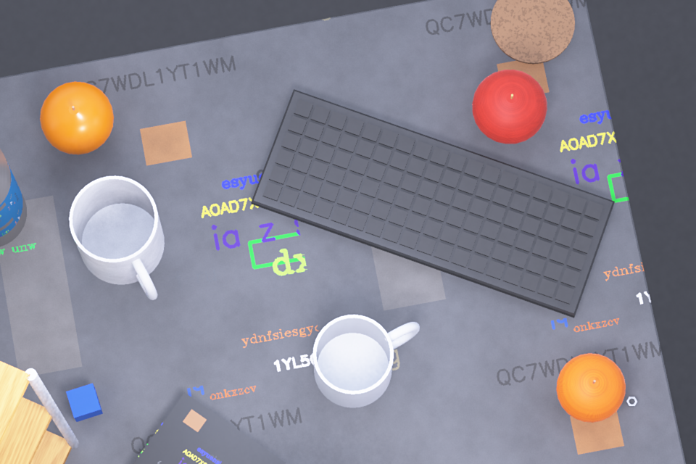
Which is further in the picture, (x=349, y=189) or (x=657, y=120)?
(x=657, y=120)

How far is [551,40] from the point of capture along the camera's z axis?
3.053 metres

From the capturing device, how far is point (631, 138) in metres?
3.776

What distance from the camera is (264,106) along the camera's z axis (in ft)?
9.976

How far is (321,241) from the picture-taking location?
3.009 m

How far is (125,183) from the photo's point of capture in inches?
114.85

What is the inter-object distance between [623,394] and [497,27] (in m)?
0.420

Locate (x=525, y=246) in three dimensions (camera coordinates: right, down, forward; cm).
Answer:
(18.5, 1.5, 299.2)

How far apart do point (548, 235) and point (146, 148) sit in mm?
432

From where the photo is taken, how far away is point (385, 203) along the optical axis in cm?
300.4

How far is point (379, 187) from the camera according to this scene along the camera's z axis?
3008 millimetres

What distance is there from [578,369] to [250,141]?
1.397ft

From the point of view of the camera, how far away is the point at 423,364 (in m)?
2.982

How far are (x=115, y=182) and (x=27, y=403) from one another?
28.3 centimetres

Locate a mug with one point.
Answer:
(118, 231)

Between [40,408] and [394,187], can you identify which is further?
[394,187]

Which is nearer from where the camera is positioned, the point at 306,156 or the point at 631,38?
the point at 306,156

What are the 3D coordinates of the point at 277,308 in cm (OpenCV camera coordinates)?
(-7.4, 8.0, 299.4)
